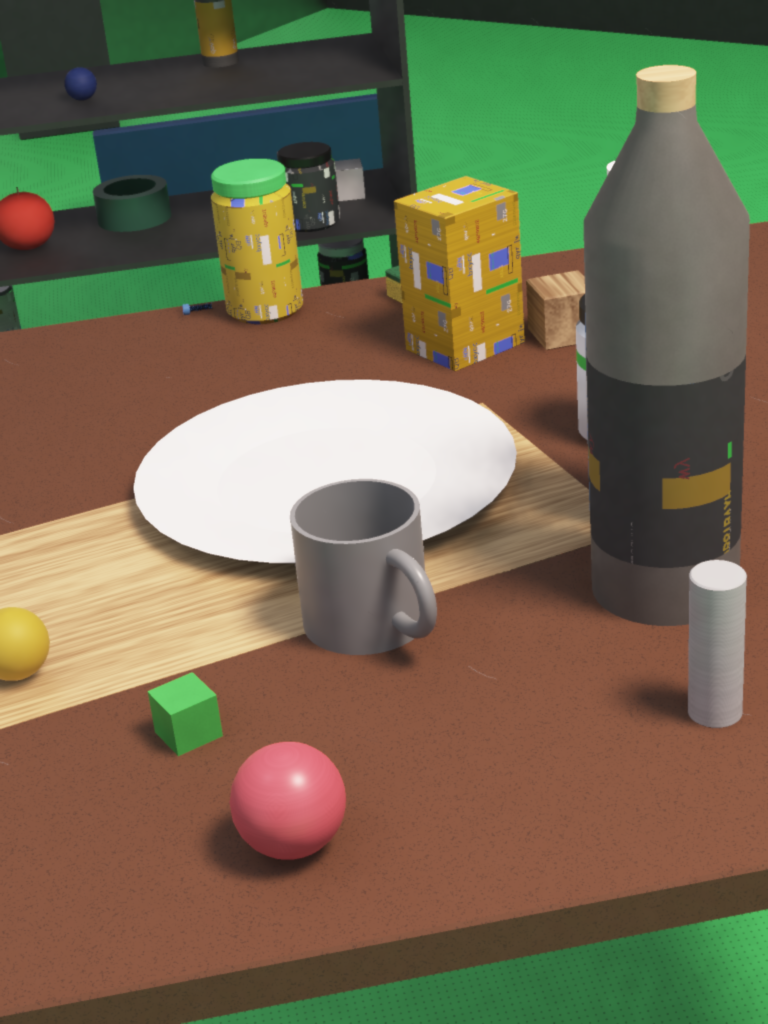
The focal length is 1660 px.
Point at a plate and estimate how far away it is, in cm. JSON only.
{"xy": [311, 443], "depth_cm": 119.8}
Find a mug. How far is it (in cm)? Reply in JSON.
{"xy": [365, 574], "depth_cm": 94.0}
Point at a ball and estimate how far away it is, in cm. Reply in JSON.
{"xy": [287, 800], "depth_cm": 78.6}
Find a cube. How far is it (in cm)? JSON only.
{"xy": [185, 713], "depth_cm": 89.0}
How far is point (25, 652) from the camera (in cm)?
95.1
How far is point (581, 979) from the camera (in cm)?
161.7
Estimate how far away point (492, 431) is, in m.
1.17
